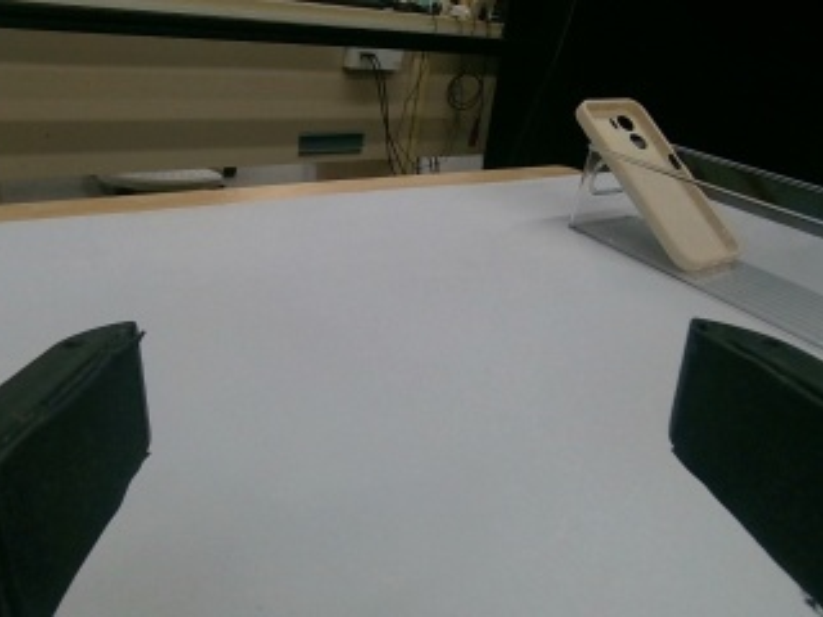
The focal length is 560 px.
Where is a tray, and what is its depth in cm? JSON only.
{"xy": [780, 302], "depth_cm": 39.7}
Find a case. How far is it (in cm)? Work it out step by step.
Position in the image: (657, 186)
Opposite edges: (598, 101), (716, 266)
Apparent size = sqrt((716 - 598)**2 + (266 - 101)**2) = 203 px
Actual size ~ 17.1 cm
Depth = focal length * actual size / apparent size = 560 * 17.1 / 203 = 47.2 cm
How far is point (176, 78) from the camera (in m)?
1.355
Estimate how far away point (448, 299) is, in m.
0.353
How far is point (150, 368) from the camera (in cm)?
26.1
